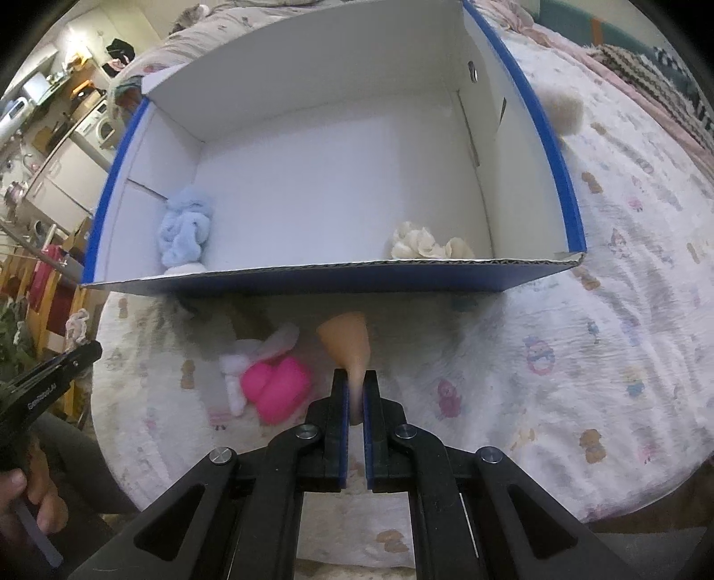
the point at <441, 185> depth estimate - 8.1 inches
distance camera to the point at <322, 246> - 8.8 inches
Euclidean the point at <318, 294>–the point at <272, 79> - 9.1 inches
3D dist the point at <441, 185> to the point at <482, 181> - 1.4 inches
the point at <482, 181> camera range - 7.6 inches
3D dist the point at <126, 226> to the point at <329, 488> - 11.1 inches
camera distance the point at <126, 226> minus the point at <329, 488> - 5.0 inches
